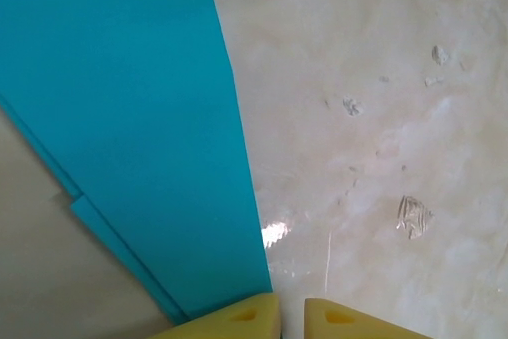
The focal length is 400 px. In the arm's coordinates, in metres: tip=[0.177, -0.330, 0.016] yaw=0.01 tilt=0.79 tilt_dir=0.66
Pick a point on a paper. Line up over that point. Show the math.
Paper: at (106, 79)
Going straight down, the gripper lands at: (279, 310)
Gap right in the picture ≈ -0.039 m
Gap up in the picture ≈ 0.052 m
Picture right, in the arm's axes = (cos(yaw), sin(yaw)) = (cos(0.01), sin(0.01)) = (1.000, 0.010)
Picture up, in the arm's axes = (-sin(yaw), cos(yaw)) = (-0.010, 1.000)
Move = gap right × picture right + gap up × picture up = -0.039 × (1.000, 0.010) + 0.052 × (-0.010, 1.000) = (-0.040, 0.052) m
Goal = tip + move = (0.177, -0.330) + (-0.040, 0.052) = (0.137, -0.278) m
Length of the move = √((-0.040)² + 0.052²) = 0.066 m
Lined up before moving (within 0.02 m)? 0.066 ≥ 0.02, so no
